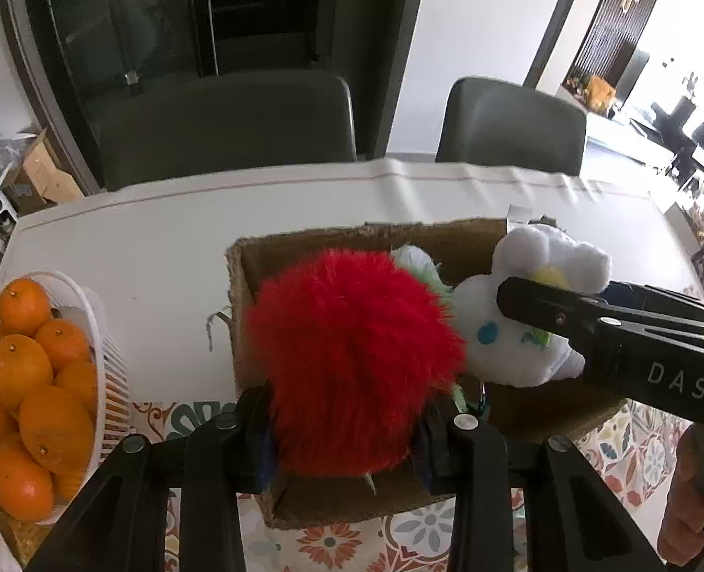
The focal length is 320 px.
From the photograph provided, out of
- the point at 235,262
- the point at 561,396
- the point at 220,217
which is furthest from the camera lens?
the point at 220,217

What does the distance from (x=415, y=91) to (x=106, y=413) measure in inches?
55.18

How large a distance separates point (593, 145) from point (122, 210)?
119.01 inches

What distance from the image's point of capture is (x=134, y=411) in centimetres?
24.4

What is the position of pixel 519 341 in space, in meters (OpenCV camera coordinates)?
(0.079, 0.026, 0.136)

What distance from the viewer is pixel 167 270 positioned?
321 mm

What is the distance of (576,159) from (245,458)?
2.502 feet

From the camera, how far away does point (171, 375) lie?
0.268 metres

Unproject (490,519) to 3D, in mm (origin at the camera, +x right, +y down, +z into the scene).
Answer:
(26, 44, 44)

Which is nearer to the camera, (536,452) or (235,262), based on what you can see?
(536,452)

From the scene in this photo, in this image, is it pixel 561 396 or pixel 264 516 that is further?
pixel 561 396

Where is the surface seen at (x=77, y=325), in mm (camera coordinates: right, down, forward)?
(-288, 44, 245)

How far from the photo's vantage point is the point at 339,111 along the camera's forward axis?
1.253 ft

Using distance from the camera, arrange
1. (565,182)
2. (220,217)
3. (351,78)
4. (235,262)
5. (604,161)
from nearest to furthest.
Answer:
(235,262) < (220,217) < (565,182) < (351,78) < (604,161)

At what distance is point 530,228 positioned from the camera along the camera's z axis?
0.127m

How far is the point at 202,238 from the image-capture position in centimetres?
34.6

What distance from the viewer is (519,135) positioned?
0.487 metres

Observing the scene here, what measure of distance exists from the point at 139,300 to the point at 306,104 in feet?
1.032

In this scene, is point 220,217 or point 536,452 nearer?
point 536,452

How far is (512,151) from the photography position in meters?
0.501

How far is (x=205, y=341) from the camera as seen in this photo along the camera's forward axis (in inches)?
11.42

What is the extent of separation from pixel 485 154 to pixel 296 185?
1.095 feet

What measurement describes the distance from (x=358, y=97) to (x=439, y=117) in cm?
40.9
